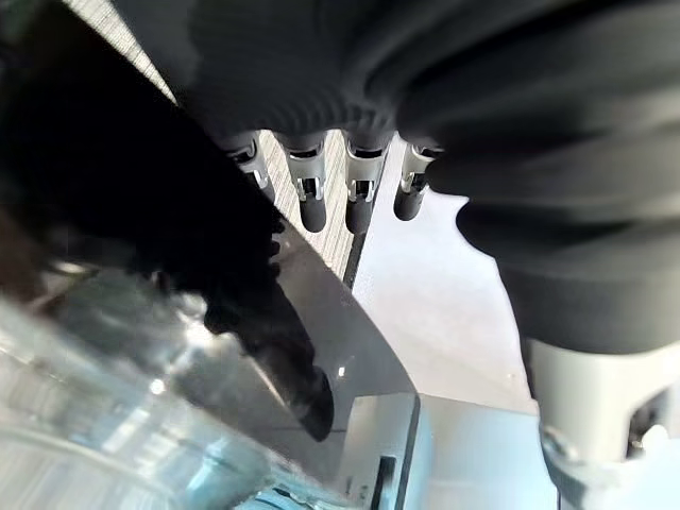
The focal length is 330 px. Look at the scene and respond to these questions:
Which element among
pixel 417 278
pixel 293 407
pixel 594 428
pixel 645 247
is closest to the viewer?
pixel 645 247

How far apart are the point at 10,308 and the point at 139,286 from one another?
0.02 meters

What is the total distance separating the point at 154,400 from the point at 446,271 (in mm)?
781

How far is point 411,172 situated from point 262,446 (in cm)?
11.8

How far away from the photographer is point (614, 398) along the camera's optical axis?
64 millimetres

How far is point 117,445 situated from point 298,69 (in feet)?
0.56

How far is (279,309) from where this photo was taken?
3.80 inches

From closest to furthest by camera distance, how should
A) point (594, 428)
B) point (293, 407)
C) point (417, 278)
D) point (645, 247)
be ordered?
point (645, 247) → point (594, 428) → point (293, 407) → point (417, 278)

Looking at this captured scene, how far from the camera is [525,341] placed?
0.07 meters

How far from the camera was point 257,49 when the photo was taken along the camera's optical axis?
0.06 m

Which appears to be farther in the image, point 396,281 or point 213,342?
point 396,281

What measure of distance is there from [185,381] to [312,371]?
4.2cm

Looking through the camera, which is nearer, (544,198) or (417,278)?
(544,198)

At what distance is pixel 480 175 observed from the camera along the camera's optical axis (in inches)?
2.29

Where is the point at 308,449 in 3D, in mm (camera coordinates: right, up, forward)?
(-13, -60, 115)

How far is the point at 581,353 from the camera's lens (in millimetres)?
61

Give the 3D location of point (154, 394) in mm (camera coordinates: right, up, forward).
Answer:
(-48, -30, 83)

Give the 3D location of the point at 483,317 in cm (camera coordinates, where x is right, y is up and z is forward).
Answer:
(29.6, -9.3, 72.2)

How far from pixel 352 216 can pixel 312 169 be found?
0.03 meters

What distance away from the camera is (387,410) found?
0.15m

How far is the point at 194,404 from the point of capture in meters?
0.08

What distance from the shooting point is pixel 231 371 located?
8.7cm

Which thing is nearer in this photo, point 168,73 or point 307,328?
point 168,73
